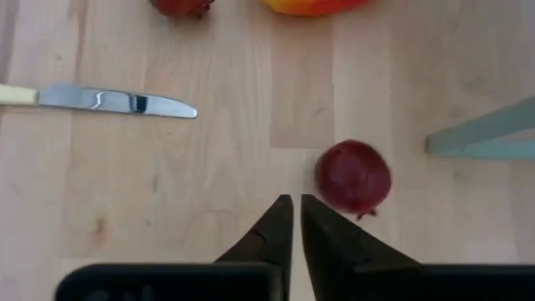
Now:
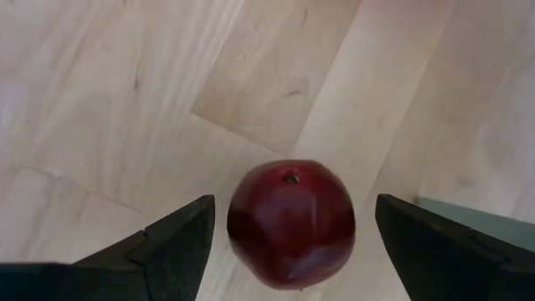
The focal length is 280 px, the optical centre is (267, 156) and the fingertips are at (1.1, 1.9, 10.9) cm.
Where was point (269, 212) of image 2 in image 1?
[335, 175]
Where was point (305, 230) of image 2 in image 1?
[356, 175]
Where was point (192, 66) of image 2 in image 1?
[260, 124]
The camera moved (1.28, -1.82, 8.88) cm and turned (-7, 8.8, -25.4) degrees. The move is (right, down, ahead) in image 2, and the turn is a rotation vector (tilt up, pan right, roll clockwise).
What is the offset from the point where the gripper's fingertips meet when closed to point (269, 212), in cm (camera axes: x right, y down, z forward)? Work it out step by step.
In image 1: (335, 175)
Lens distortion: small
Corrected for the turn = (335, 175) rotated by (7, -8.8, 25.4) degrees = (285, 159)
Shift in y = 159 - 212 = -53 px
Pixels from centre = 159 - 156 = 3 px
Depth = (focal length * move down - pixels from centre * move ahead) / shift = (280 * (-1.82) - 3 * 8.88) / (-53) = (-509.6 - 26.64) / (-53) = -536.24 / (-53) = 10.1 cm
Right of the camera = (x - centre x) * depth / focal length = (269 - 267) * 10.1 / 280 = 0.1 cm
Down from the camera = (y - centre y) * depth / focal length = (212 - 156) * 10.1 / 280 = 2.0 cm
From the fingertips = (right, down, depth) - fingertips = (0.1, 2.0, 10.1) - (1.1, 1.9, 10.9) = (-1.0, 0.1, -0.8) cm
Between the fingers? yes
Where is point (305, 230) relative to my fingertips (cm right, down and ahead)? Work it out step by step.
In image 1: (356, 175)
Lens distortion: small
Corrected for the turn = (356, 175) rotated by (7, -8.8, 25.4) degrees = (303, 167)
Shift in y = 167 - 230 = -63 px
Pixels from centre = 167 - 156 = 11 px
Depth = (focal length * move down - pixels from centre * move ahead) / shift = (280 * (-1.82) - 11 * 8.88) / (-63) = (-509.6 - 97.68) / (-63) = -607.28 / (-63) = 9.6 cm
Right of the camera = (x - centre x) * depth / focal length = (305 - 267) * 9.6 / 280 = 1.3 cm
Down from the camera = (y - centre y) * depth / focal length = (230 - 156) * 9.6 / 280 = 2.5 cm
From the fingertips = (right, down, depth) - fingertips = (1.3, 2.5, 9.6) - (1.1, 1.9, 10.9) = (0.2, 0.6, -1.3) cm
Between the fingers? yes
